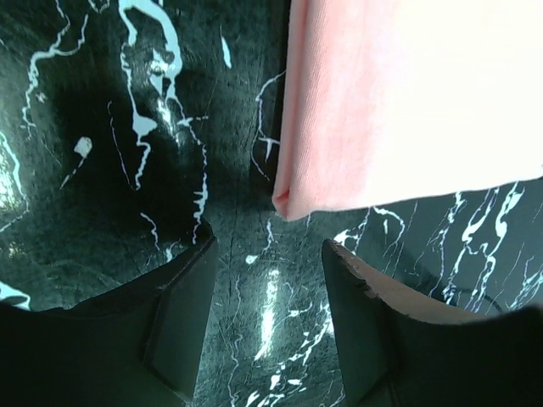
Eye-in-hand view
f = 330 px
The real-world distance between the point at (131, 86) and the point at (308, 19) is approximately 6.4 cm.
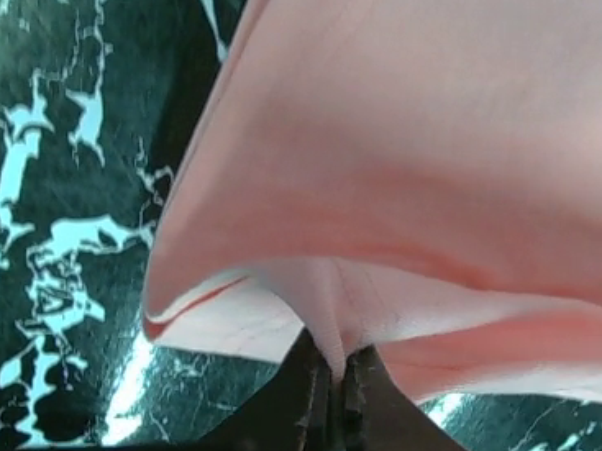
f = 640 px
The real-world distance between the point at (510, 351) and the point at (250, 363) is approximately 9.9 cm.
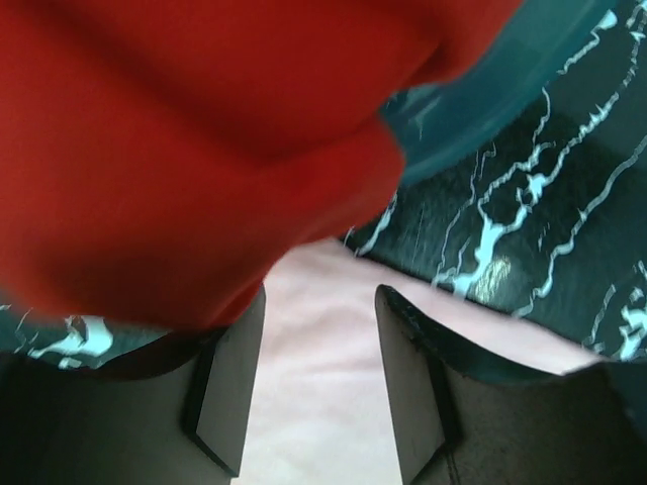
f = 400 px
The real-world distance between the point at (424, 326) and the point at (328, 161) is approximately 5.4 cm.
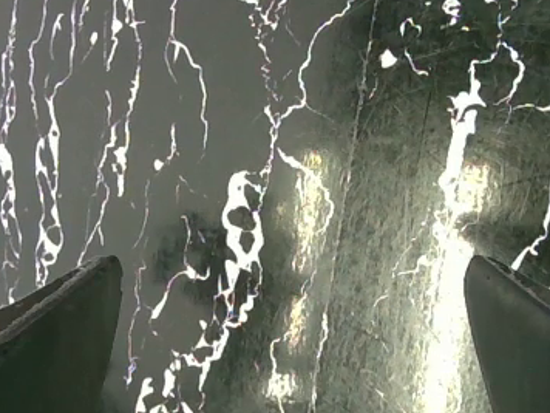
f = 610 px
The real-world distance between the point at (312, 280) and the point at (88, 212) is approximately 15.9 cm.
